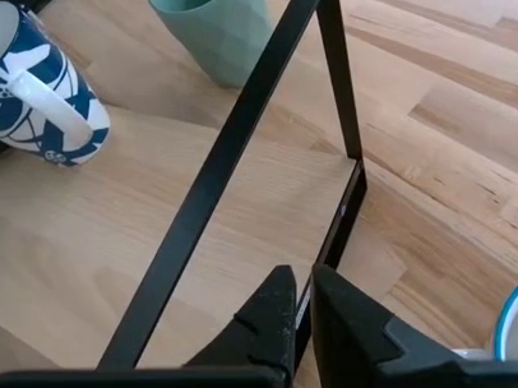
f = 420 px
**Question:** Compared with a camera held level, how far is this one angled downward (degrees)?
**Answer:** 57

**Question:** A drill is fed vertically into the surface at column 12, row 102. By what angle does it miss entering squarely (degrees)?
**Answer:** 89

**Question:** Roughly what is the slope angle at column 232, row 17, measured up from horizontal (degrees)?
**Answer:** 85

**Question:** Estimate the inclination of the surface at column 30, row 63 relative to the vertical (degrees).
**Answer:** 1

